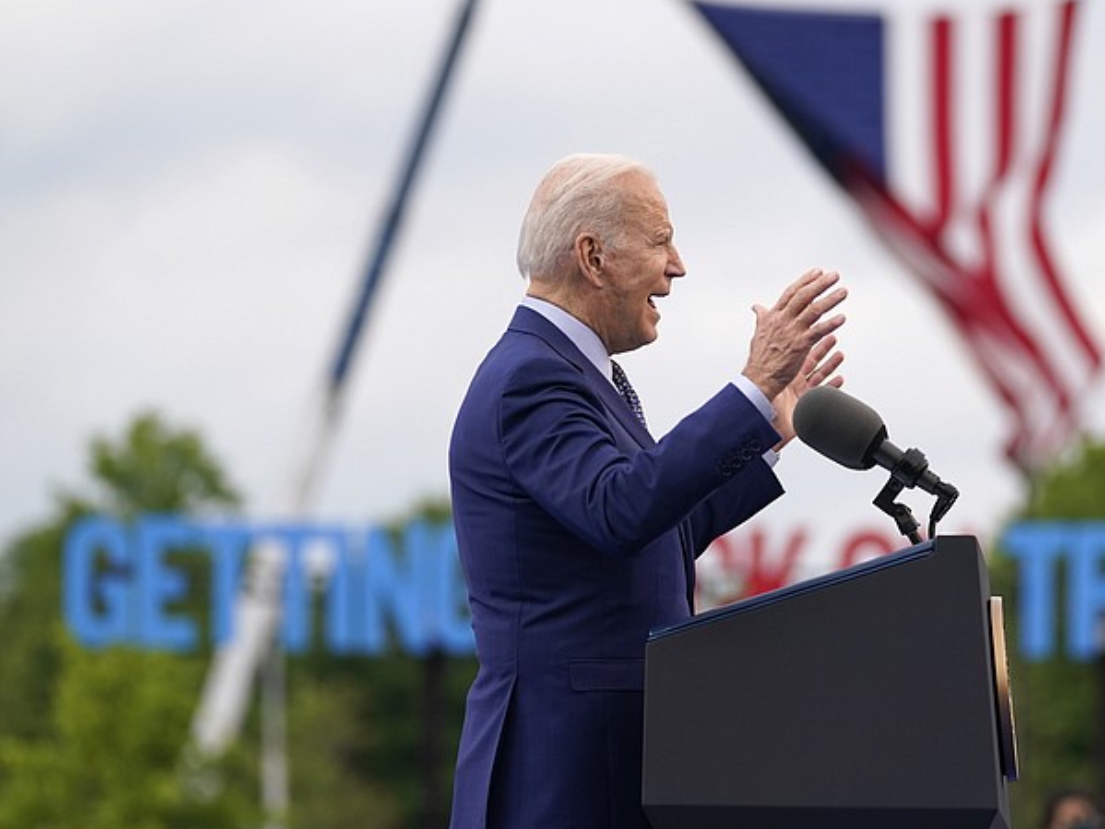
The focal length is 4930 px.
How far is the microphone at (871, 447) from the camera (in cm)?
717.9
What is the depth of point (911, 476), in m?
7.21
